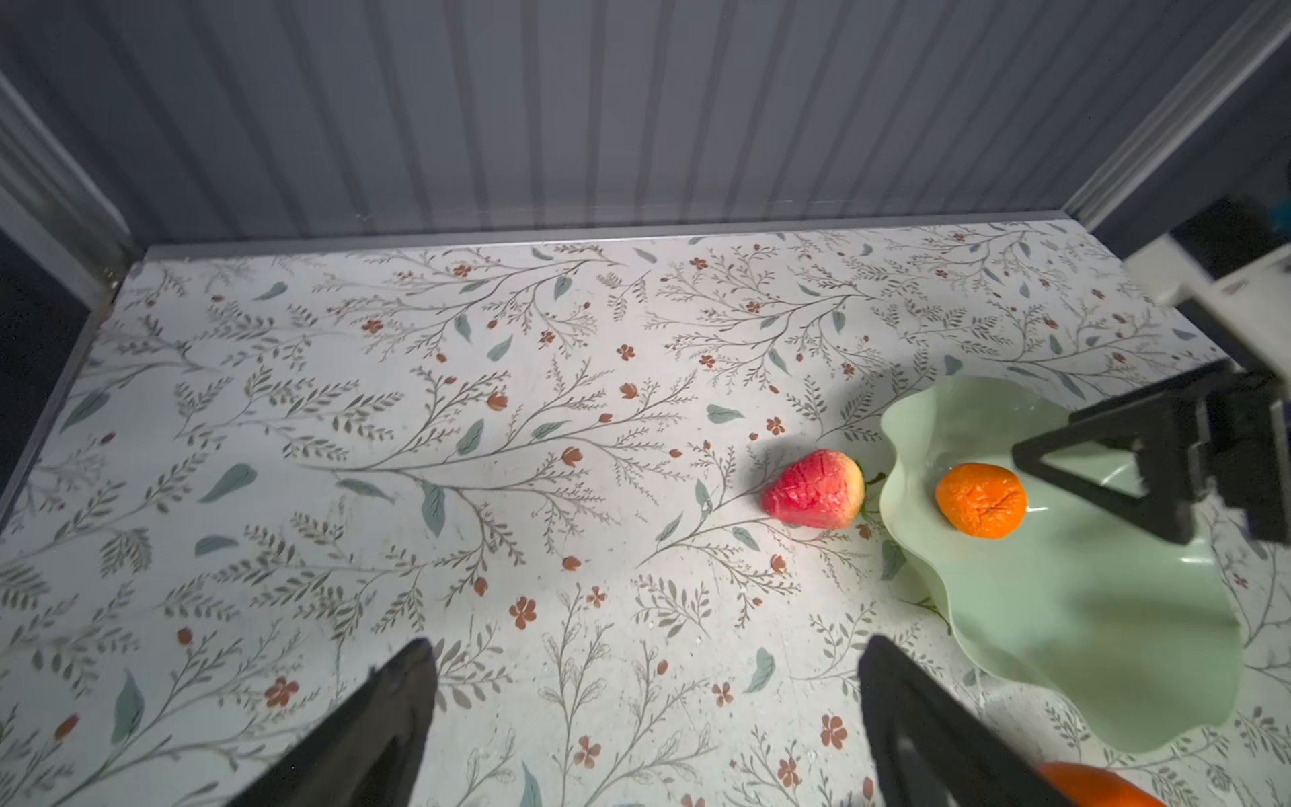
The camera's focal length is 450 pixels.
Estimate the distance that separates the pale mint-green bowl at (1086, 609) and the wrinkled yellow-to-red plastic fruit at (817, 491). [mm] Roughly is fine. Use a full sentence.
The direct distance between the pale mint-green bowl at (1086, 609) and the wrinkled yellow-to-red plastic fruit at (817, 491) works out to 216 millimetres.
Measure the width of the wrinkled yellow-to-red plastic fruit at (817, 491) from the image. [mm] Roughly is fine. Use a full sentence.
The wrinkled yellow-to-red plastic fruit at (817, 491) has a width of 58 millimetres.
